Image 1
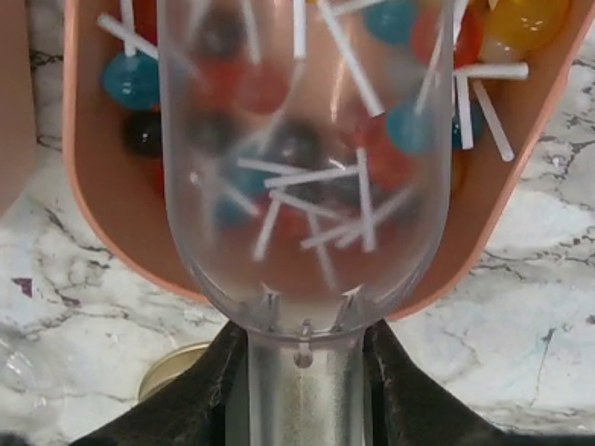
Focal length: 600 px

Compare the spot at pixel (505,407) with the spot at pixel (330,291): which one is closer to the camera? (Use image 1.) the spot at pixel (330,291)
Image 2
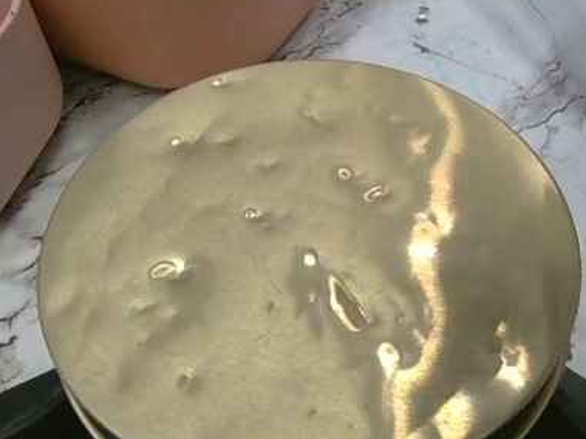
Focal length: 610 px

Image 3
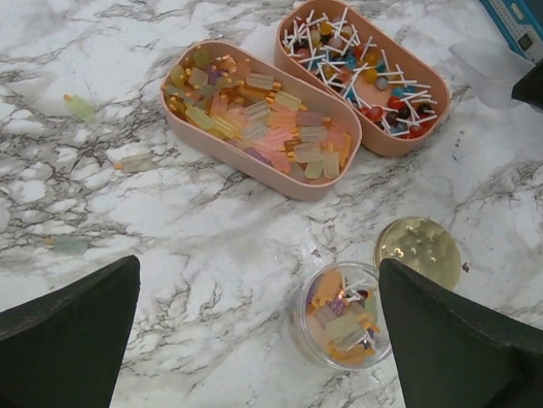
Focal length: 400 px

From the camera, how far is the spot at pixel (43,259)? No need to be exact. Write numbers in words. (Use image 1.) twenty-two centimetres
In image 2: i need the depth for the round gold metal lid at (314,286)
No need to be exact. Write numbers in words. eight centimetres
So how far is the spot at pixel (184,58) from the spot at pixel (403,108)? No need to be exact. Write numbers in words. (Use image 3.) twenty-three centimetres
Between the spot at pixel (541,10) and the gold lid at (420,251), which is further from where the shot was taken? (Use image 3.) the spot at pixel (541,10)
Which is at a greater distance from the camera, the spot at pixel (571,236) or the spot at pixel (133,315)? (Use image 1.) the spot at pixel (133,315)
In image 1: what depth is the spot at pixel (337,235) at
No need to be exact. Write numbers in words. eleven centimetres
